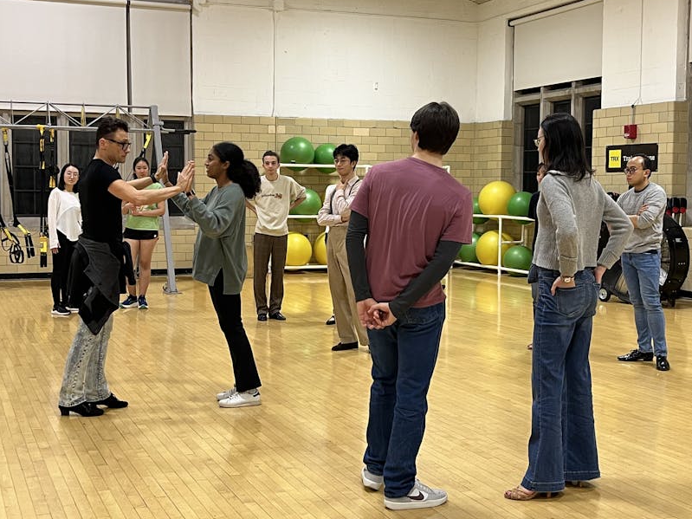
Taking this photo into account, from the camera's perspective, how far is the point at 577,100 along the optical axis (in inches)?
496

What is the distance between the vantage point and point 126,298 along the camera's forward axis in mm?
9562

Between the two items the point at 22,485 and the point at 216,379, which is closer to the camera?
the point at 22,485

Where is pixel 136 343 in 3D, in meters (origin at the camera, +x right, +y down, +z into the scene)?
(-1.78, 0.71, 7.20)

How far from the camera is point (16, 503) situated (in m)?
3.57

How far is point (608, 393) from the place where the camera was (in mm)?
5597

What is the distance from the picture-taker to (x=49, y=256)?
12414 mm

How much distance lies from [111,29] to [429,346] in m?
10.1

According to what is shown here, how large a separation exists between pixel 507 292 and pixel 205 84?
5436mm

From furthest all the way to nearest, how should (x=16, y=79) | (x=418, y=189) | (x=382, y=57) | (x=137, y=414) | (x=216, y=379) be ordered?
(x=382, y=57) → (x=16, y=79) → (x=216, y=379) → (x=137, y=414) → (x=418, y=189)

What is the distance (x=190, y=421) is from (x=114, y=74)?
8521mm

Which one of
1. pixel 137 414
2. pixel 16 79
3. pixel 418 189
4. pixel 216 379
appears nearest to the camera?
pixel 418 189

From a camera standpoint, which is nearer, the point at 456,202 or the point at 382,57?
the point at 456,202

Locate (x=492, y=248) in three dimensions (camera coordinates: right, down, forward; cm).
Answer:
(222, -17, 1302)

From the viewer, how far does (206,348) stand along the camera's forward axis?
7011mm

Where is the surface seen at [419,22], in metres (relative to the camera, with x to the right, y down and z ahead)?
(1.21, -3.89, 14.01)

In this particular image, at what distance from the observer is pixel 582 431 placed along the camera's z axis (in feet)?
12.4

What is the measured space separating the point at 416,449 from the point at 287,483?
0.69 metres

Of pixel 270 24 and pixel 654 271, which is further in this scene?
pixel 270 24

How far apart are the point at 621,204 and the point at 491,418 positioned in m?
2.41

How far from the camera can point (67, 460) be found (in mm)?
4151

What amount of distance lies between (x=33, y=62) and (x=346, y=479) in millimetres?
9748

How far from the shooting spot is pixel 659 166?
1074 centimetres
